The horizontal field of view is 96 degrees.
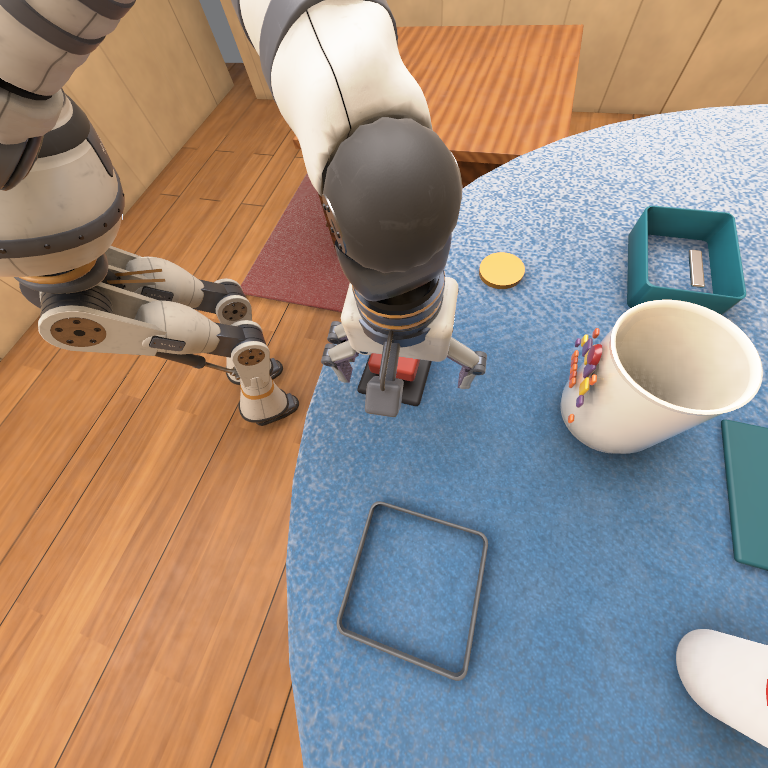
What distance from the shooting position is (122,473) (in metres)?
1.200

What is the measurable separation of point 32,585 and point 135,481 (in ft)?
1.293

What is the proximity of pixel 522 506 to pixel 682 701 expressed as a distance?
0.179 meters

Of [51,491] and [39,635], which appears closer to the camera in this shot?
[39,635]

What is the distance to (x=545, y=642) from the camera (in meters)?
0.301

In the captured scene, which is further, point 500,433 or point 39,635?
point 39,635

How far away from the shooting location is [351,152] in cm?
14.7

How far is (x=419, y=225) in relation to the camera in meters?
0.154

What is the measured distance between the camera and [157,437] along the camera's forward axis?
1.246m

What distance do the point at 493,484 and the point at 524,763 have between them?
213mm

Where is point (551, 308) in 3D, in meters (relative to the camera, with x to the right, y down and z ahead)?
(0.218, -0.098, 0.447)

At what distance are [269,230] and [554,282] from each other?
155.7cm

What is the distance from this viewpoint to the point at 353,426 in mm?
407

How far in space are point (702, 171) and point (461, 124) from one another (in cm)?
70.3

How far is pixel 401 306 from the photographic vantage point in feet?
0.708

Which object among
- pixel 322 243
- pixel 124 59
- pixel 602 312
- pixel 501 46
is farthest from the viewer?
pixel 124 59

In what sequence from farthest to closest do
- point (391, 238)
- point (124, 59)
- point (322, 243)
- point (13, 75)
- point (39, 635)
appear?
point (124, 59), point (322, 243), point (39, 635), point (13, 75), point (391, 238)

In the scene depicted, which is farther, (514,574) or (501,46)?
(501,46)

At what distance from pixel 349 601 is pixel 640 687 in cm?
25.1

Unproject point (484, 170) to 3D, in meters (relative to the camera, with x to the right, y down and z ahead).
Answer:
(0.294, -0.624, 1.005)

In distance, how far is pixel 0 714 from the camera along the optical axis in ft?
3.062

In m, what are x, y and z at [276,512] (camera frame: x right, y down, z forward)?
(-0.339, 0.406, 1.085)

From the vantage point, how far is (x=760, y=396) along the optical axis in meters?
0.371
